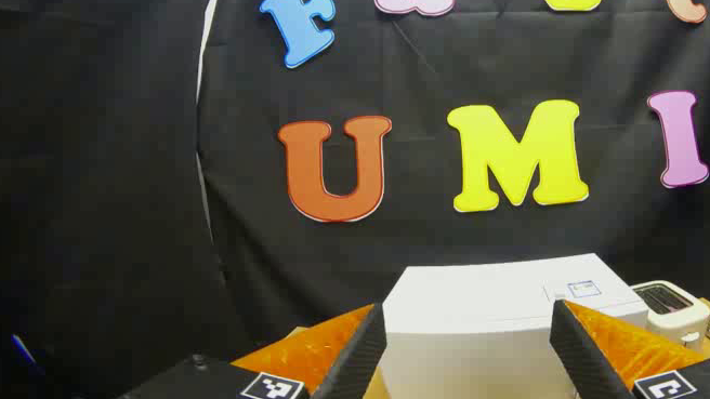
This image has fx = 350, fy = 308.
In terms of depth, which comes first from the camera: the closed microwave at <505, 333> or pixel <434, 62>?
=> the closed microwave at <505, 333>
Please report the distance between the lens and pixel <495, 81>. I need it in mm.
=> 727 mm
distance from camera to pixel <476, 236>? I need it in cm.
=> 78.3 cm
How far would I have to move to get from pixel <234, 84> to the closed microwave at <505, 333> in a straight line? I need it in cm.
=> 90.9 cm
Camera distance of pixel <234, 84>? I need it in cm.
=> 88.6 cm
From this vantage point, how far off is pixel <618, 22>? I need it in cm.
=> 58.9 cm
